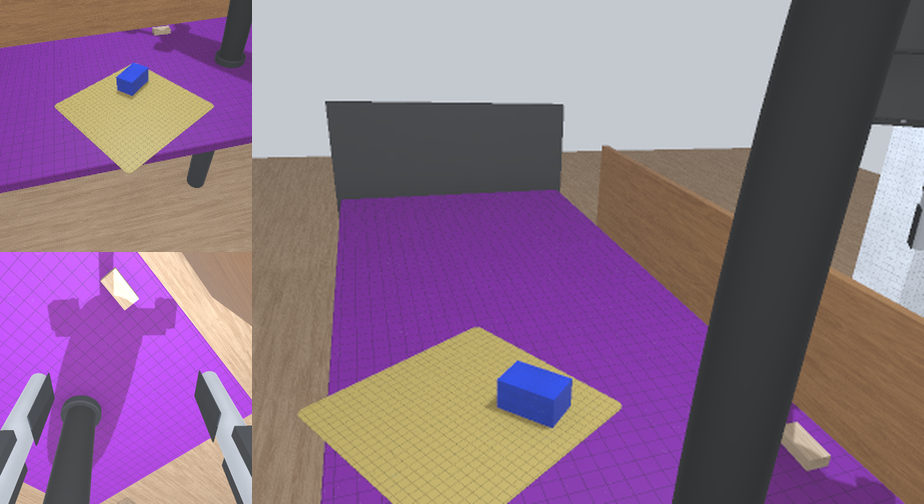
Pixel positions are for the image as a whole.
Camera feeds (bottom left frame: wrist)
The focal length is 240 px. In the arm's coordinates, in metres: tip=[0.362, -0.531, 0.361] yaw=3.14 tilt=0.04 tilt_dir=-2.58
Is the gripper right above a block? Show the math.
Block: at (119, 289)
Where the gripper would land: (118, 291)
Error right in the picture ≈ 0.003 m
Error up in the picture ≈ 0.005 m
Picture right, in the arm's axes = (cos(yaw), sin(yaw)) = (cos(3.14), sin(3.14)) = (-1.000, 0.002)
Picture up, in the arm's axes = (-sin(yaw), cos(yaw)) = (-0.002, -1.000)
Move = error right * picture right + error up * picture up = 0.003 * (-1.000, 0.002) + 0.005 * (-0.002, -1.000) = (-0.003, -0.005) m
Target = tip + move = (0.362, -0.531) + (-0.003, -0.005) = (0.359, -0.536) m
Distance to move = sqrt((-0.003)^2 + (-0.005)^2) = 0.006 m
Lined up (within 0.02 m)? 0.006 < 0.02, so yes
